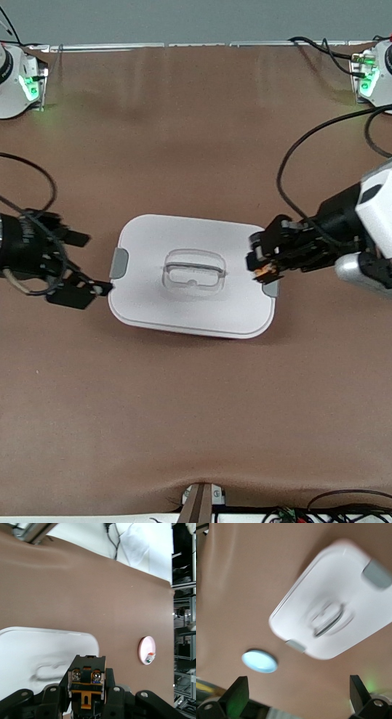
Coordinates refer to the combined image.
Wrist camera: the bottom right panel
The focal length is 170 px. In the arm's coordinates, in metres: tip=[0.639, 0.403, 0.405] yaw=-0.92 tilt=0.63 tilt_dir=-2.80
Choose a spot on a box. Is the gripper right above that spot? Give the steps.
Box: at (338, 599)
Spot straight below the gripper: (330, 567)
Error right in the image ~ 0.025 m
Error up in the image ~ -0.077 m
Image right, in the arm's axes = (cos(yaw), sin(yaw)) = (cos(-0.92), sin(-0.92)) = (0.606, -0.796)
Image up, in the arm's axes = (-sin(yaw), cos(yaw)) = (0.796, 0.606)
Move = error right * image right + error up * image up = 0.025 * (0.606, -0.796) + (-0.077) * (0.796, 0.606) = (-0.046, -0.067) m
New position = tip + move = (0.639, 0.403) + (-0.046, -0.067) = (0.593, 0.336) m
Length of the move = sqrt((-0.046)**2 + (-0.067)**2) = 0.081 m
Lined up (within 0.02 m)? 0.081 >= 0.02, so no
